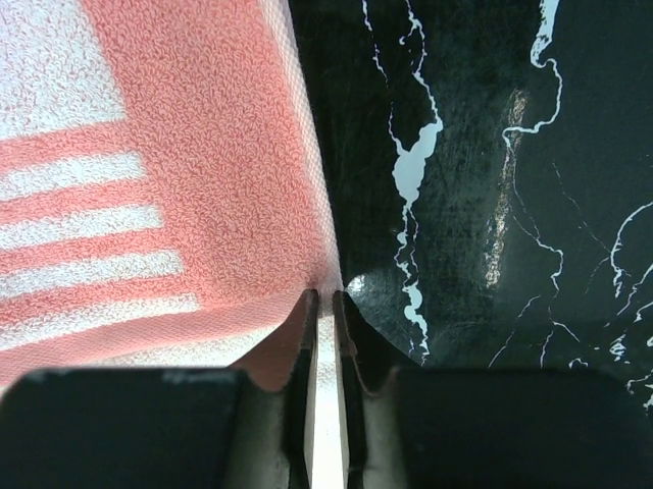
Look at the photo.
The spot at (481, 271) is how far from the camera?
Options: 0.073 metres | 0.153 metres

0.153 metres

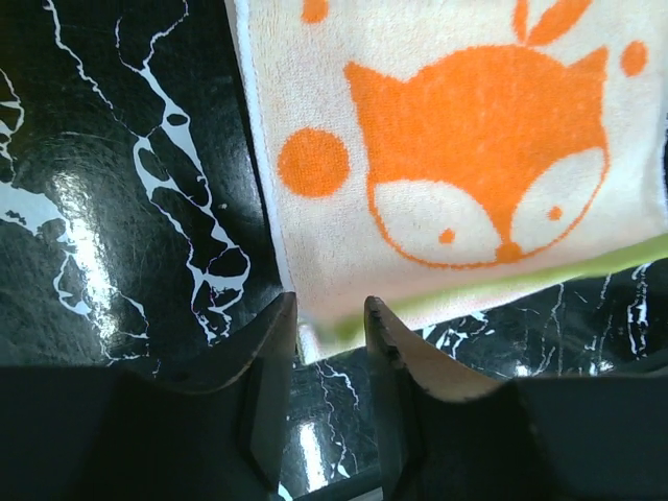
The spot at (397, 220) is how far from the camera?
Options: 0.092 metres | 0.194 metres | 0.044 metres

0.194 metres

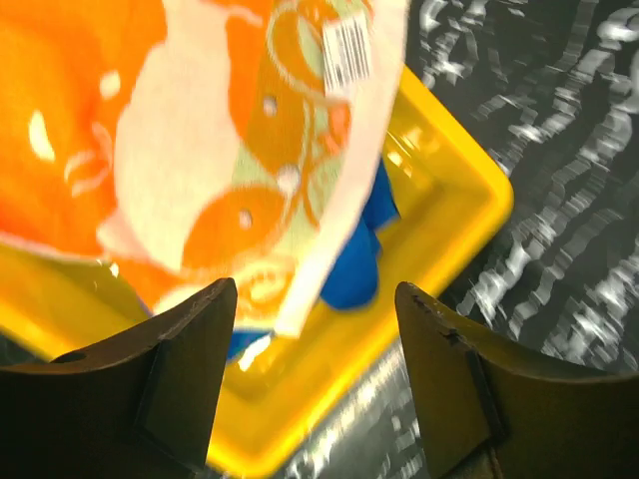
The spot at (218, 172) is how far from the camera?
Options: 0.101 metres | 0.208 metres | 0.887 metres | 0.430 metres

0.208 metres

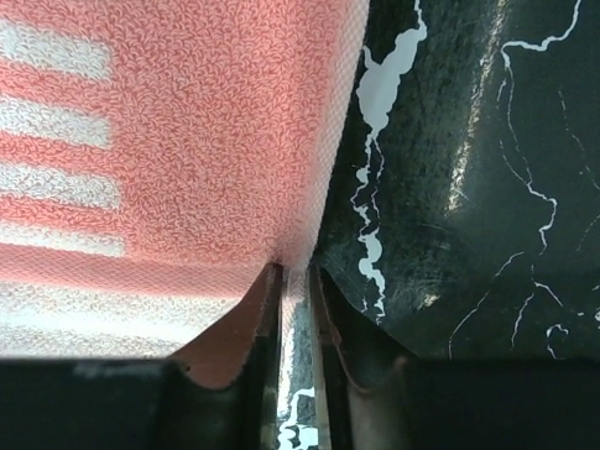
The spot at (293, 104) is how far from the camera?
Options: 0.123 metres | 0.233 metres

0.123 metres

